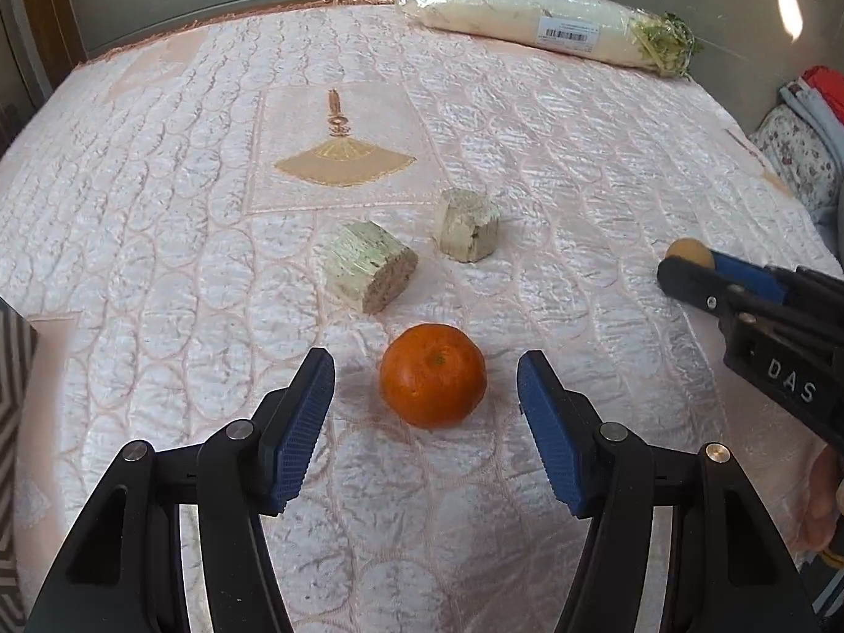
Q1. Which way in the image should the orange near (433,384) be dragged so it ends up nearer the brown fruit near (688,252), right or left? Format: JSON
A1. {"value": "right"}

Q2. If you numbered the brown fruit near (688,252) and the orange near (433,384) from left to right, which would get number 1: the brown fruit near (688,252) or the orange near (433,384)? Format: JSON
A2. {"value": "the orange"}

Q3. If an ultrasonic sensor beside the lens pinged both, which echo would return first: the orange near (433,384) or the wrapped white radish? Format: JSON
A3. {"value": "the orange"}

